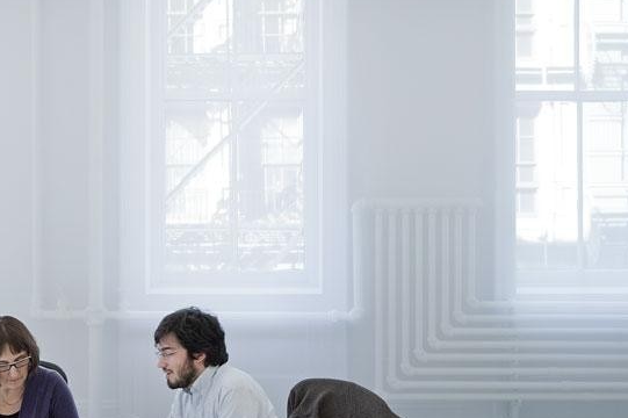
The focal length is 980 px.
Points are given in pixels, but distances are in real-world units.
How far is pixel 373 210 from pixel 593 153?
1200 mm

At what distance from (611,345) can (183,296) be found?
7.25 ft

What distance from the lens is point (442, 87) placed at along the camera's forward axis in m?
5.08

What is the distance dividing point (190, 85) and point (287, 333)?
4.47 ft

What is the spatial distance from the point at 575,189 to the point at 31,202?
110 inches

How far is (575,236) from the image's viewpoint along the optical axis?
522 cm

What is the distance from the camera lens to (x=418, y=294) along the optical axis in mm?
5026

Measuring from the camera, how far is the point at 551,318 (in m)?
5.13

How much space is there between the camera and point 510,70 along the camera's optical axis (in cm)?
511

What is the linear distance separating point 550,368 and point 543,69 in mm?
1536

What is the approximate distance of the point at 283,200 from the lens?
504cm

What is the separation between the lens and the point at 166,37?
499 centimetres

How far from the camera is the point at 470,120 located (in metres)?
5.09

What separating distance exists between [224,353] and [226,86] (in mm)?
2415

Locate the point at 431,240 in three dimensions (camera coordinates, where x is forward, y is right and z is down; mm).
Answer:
(5043, 590, 163)

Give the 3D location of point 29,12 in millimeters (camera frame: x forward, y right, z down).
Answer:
(4871, -1430, -992)

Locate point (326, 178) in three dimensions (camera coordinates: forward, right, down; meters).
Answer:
(5.02, 0.06, -0.16)

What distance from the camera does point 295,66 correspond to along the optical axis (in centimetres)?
506
